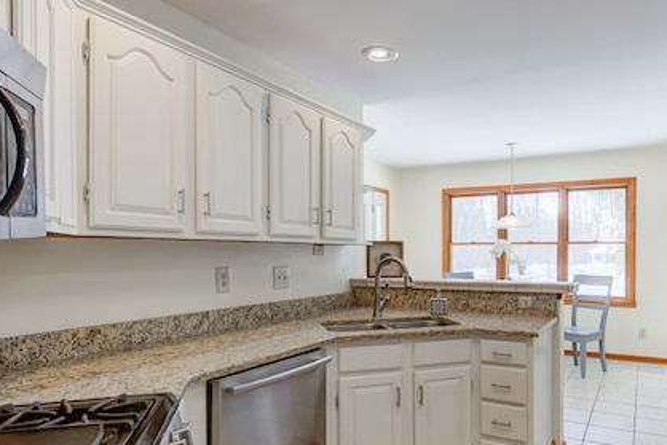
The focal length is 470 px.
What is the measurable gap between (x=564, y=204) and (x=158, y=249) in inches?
186

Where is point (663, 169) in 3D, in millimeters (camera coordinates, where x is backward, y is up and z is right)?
(-4698, 584, 3596)

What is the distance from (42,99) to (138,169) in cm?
59

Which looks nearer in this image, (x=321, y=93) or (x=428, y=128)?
(x=321, y=93)

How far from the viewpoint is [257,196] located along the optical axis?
7.61 ft

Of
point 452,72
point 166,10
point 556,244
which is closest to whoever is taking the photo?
point 166,10

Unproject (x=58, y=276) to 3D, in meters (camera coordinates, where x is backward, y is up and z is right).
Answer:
(-1.89, -0.21, -1.00)

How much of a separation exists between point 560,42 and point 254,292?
2147 millimetres

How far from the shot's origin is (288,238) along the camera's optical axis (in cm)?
248

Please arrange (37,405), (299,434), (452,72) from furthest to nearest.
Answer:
(452,72), (299,434), (37,405)

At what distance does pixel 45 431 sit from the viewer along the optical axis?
1.11m

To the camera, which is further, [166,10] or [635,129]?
[635,129]

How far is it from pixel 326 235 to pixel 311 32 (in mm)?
1059

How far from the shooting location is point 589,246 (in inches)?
203

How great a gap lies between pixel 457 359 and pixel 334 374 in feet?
2.10

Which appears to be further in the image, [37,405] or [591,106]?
[591,106]

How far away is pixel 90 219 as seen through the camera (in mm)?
1727

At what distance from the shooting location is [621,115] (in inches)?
146

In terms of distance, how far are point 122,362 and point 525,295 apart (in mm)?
2076

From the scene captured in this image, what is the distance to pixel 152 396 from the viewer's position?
133 centimetres

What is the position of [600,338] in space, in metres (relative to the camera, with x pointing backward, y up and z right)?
(-4.32, -1.18, 2.71)

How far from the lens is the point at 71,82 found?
1681 mm

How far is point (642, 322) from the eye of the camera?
4.68 meters
